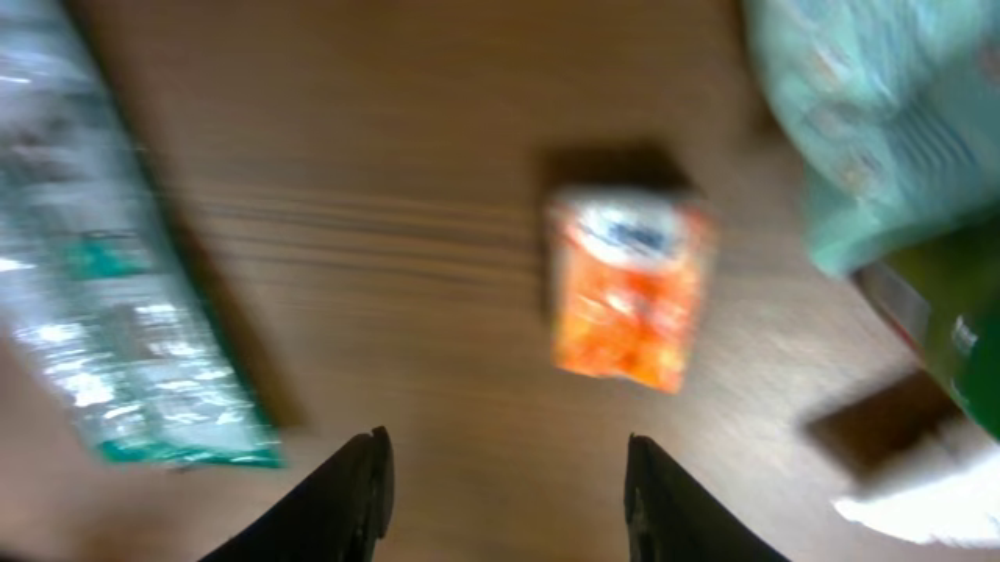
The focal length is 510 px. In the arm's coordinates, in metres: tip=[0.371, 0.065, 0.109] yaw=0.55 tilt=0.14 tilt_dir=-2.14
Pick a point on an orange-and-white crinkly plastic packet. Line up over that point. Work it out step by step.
Orange-and-white crinkly plastic packet: at (633, 236)
Going straight down, the gripper lands at: (535, 226)
Offset right in the image ≈ 0.035 m
Offset up in the image ≈ 0.004 m
Image right, in the arm's axes = (cos(yaw), sin(yaw)) = (cos(0.55), sin(0.55)) = (0.853, 0.523)
Image up, in the arm's axes = (-sin(yaw), cos(yaw)) = (-0.523, 0.853)
Move = offset right · image right + offset up · image up = 0.035 · (0.853, 0.523) + 0.004 · (-0.523, 0.853) = (0.028, 0.022) m
Goal = tip + move = (0.371, 0.065) + (0.028, 0.022) = (0.399, 0.087) m
Distance to move = √(0.028² + 0.022²) = 0.036 m
Lined up before the move (within 0.02 m)? 0.036 ≥ 0.02, so no
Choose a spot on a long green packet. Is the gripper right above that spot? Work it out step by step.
Long green packet: at (105, 311)
Going straight down, the gripper lands at: (535, 226)
Offset right in the image ≈ -0.202 m
Offset up in the image ≈ -0.051 m
Image right, in the arm's axes = (cos(yaw), sin(yaw)) = (cos(0.55), sin(0.55)) = (0.853, 0.523)
Image up, in the arm's axes = (-sin(yaw), cos(yaw)) = (-0.523, 0.853)
Move = offset right · image right + offset up · image up = -0.202 · (0.853, 0.523) + (-0.051) · (-0.523, 0.853) = (-0.146, -0.149) m
Goal = tip + move = (0.371, 0.065) + (-0.146, -0.149) = (0.225, -0.084) m
Distance to move = √((-0.146)² + (-0.149)²) = 0.209 m
Lined up (within 0.02 m)? 0.209 ≥ 0.02, so no
